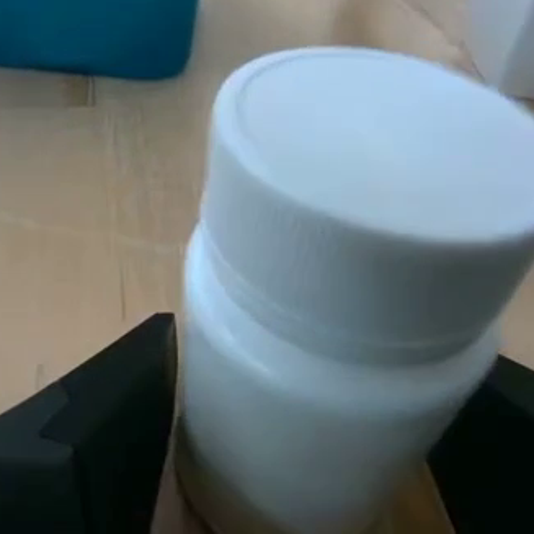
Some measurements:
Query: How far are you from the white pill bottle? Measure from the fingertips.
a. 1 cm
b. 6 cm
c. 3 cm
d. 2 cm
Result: b. 6 cm
